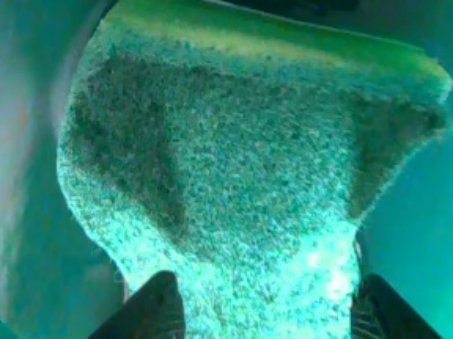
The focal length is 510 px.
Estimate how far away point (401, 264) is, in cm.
14.1
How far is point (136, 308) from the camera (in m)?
0.076
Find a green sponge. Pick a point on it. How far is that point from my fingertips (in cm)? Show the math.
Where the fingertips would meet: pixel (263, 300), depth ≈ 9.5 cm
Green sponge: pixel (252, 116), depth ≈ 9.2 cm
Forward = object depth − fingertip depth = 9.2 − 9.5 = -0.3 cm
Right of the fingertips ≈ -0.2 cm
Down from the fingertips ≈ -3.4 cm
Total distance = √(forward² + right² + down²) = √((-0.3)² + (-0.2)² + (-3.4)²) = 3.4 cm
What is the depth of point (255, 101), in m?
0.091
